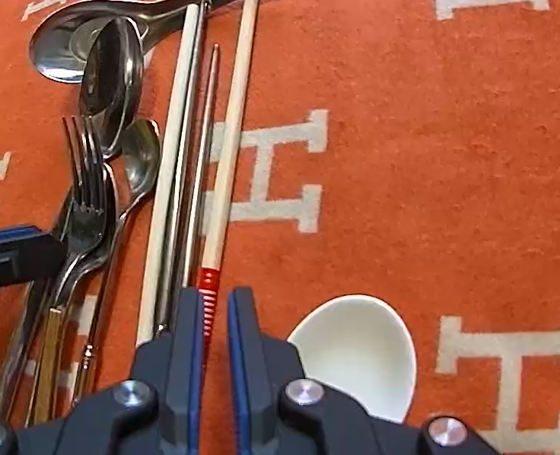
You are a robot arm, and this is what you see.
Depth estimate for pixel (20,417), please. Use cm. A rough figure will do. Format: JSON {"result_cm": 17}
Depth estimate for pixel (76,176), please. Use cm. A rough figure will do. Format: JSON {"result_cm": 19}
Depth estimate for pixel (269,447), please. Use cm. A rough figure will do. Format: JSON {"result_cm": 8}
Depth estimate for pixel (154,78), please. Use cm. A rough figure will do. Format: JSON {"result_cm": 20}
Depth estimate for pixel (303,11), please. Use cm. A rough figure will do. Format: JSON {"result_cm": 18}
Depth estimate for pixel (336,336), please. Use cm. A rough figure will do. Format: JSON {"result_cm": 13}
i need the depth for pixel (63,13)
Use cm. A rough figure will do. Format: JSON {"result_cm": 19}
